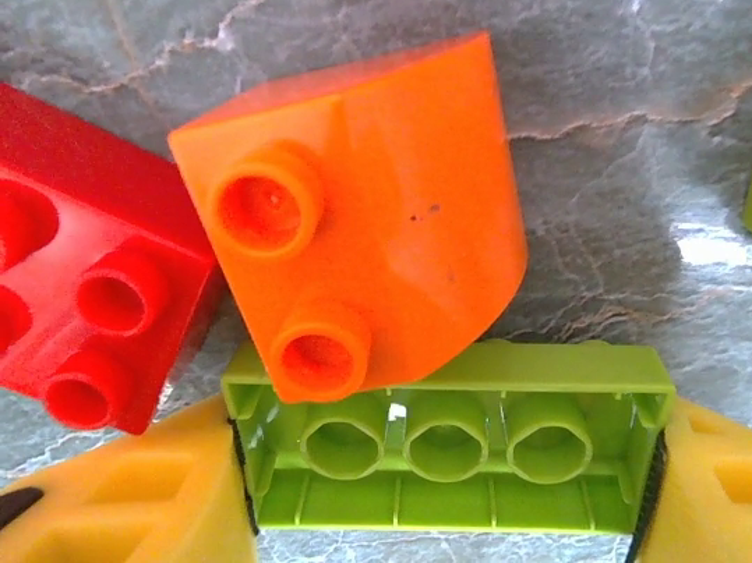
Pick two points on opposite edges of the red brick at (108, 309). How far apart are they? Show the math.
Actual size ≈ 3.9 cm
Opposite edges: (108, 134), (108, 425)
Size in the image = 425 - 134 = 291 px
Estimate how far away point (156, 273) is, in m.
0.066
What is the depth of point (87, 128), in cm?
7.5
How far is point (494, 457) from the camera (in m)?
0.087
